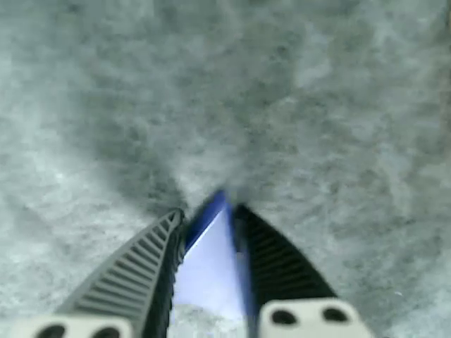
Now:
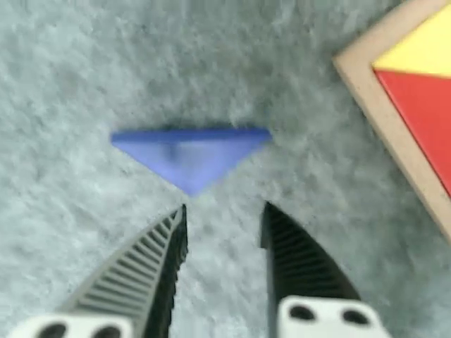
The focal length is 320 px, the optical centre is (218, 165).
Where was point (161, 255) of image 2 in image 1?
on the gripper
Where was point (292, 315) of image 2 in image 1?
on the gripper
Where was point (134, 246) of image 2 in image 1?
on the gripper
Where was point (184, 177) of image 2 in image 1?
moved
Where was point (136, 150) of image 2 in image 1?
moved
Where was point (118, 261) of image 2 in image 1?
on the gripper
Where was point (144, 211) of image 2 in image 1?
[101, 210]
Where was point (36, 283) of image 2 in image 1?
out of view
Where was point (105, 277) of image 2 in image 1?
on the gripper
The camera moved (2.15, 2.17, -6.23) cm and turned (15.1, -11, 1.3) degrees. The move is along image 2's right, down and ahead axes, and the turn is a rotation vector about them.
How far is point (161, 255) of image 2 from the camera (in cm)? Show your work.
Same point in image 1: it moves with the camera, so can't triangulate
Depth by eye ≈ 9.8 cm
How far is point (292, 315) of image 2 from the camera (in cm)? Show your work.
Same point in image 1: it moves with the camera, so can't triangulate
Depth by eye ≈ 7.5 cm
